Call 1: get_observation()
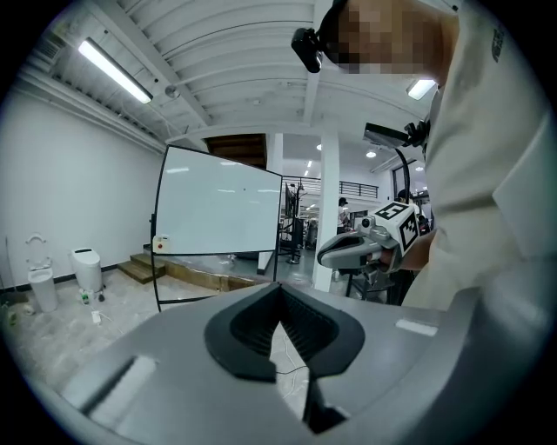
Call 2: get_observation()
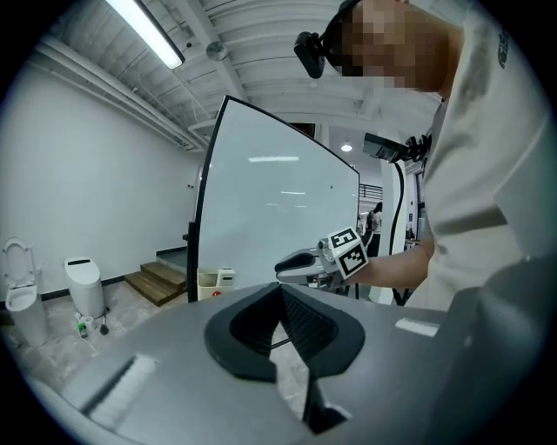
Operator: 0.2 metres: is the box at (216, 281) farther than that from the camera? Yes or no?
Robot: Yes
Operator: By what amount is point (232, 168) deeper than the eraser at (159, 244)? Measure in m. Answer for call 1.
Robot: 0.42 metres
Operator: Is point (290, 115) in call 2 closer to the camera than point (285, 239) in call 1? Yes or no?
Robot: Yes
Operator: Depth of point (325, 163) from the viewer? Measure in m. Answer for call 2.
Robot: 0.79 metres
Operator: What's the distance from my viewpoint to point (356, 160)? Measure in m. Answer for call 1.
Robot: 6.01 metres
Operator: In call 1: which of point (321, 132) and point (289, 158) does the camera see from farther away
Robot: Point (289, 158)
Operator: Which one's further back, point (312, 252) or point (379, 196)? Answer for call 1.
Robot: Point (379, 196)
